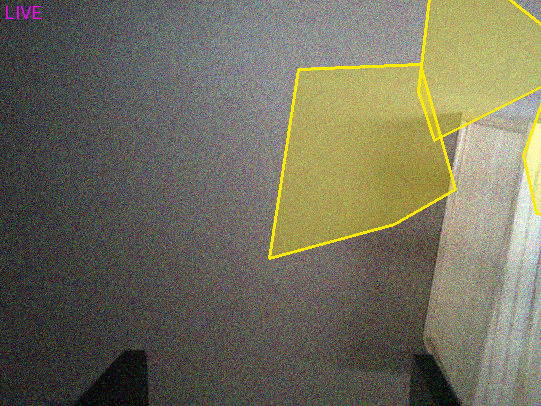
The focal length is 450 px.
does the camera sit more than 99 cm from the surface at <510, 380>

No

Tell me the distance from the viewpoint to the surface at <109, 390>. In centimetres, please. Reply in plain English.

I'd estimate 12.5 cm.

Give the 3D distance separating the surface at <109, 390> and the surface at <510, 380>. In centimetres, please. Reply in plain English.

Just about 45.9 cm.

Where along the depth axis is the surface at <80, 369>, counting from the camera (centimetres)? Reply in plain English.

About 74.7 cm.

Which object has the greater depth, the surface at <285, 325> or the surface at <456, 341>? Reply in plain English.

The surface at <285, 325>.

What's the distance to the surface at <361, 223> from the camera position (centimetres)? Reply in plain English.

I'd estimate 64.1 cm.

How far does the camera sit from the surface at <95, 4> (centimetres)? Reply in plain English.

Maybe 61.3 cm.

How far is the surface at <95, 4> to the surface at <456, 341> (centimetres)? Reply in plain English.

Best guess: 63.9 cm.

